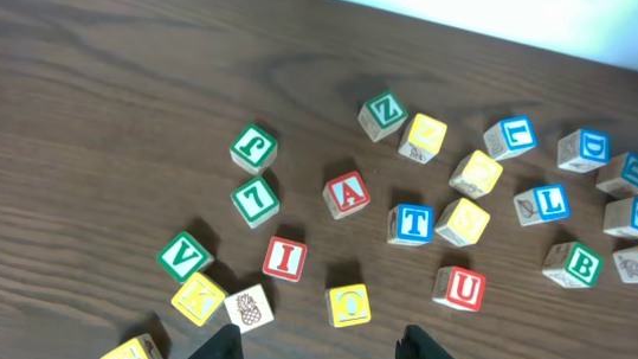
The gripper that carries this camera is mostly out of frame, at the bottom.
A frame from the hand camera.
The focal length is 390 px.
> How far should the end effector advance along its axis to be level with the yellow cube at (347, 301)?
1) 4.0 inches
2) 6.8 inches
2
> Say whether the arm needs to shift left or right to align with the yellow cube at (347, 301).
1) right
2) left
1
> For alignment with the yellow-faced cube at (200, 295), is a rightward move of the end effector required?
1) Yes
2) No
2
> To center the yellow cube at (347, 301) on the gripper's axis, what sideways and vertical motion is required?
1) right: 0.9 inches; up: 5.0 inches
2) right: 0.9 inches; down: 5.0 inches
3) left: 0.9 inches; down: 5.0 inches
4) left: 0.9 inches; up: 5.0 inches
2
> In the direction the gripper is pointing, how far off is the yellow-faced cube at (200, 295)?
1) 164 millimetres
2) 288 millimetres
1
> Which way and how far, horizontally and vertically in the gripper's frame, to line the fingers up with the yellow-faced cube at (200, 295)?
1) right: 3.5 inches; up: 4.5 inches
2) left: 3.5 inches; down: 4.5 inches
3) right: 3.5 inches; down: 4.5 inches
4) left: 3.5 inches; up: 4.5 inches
2
